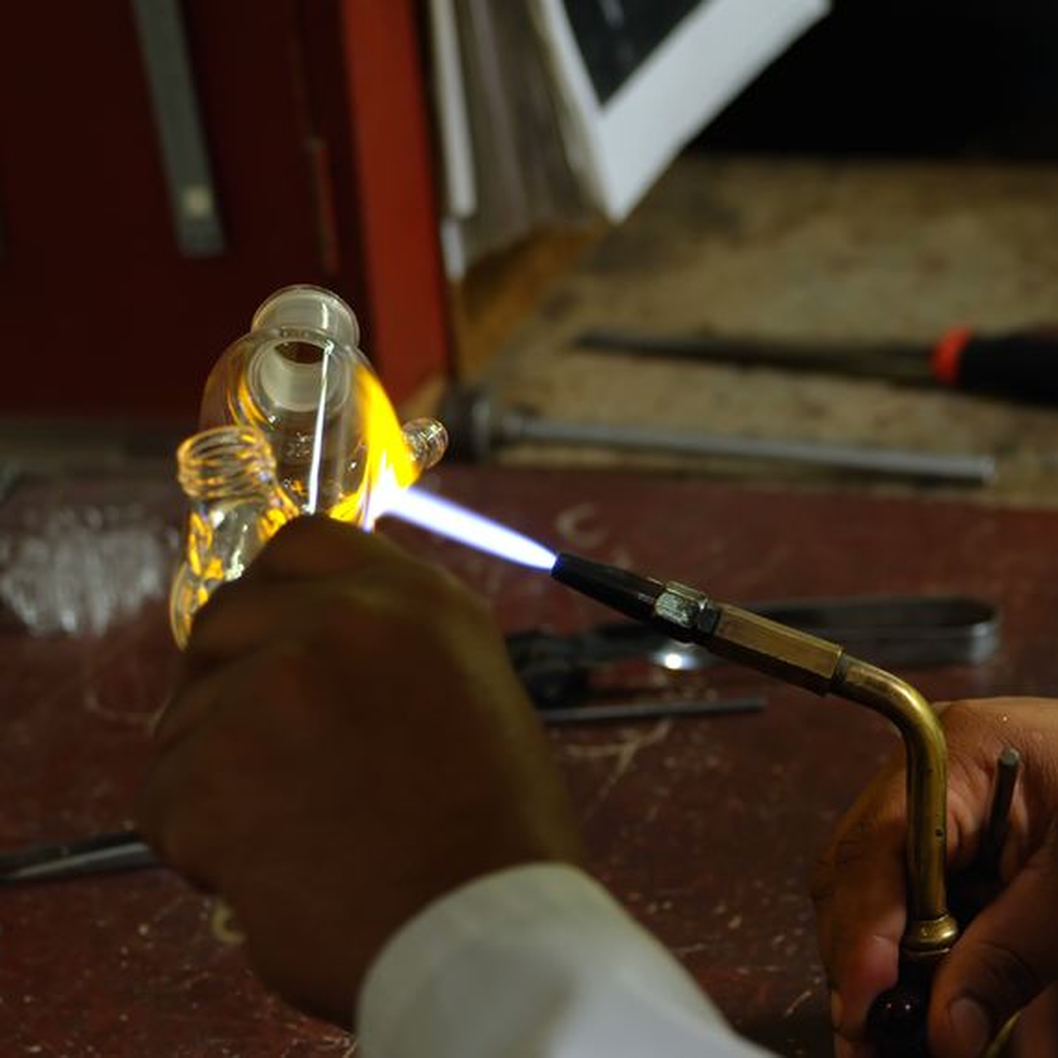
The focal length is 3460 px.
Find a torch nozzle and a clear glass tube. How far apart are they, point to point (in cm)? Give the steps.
Torch nozzle: at (821, 680), depth ≈ 105.7 cm
Clear glass tube: at (290, 444), depth ≈ 110.6 cm
Offset in the image plane ≈ 18.4 cm
Depth offset = 110.6 - 105.7 = 4.9 cm
Total distance = √(offset in the image plane² + depth offset²) = √(18.4² + 4.9²) = 19.0 cm
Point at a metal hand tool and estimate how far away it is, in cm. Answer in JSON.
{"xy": [984, 362], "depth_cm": 158.0}
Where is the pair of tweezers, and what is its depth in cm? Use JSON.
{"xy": [52, 862], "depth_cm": 124.6}
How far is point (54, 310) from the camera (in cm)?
156.6
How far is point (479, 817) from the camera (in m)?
0.984
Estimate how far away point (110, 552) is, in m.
1.447
